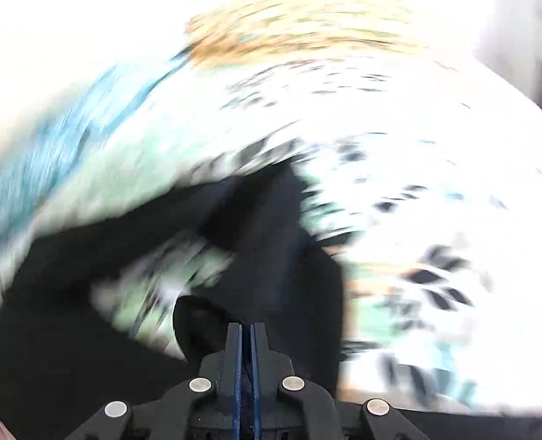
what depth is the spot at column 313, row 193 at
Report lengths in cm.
35.4cm.

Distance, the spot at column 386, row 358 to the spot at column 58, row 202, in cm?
72.9cm.

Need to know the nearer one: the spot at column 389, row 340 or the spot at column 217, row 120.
The spot at column 389, row 340.

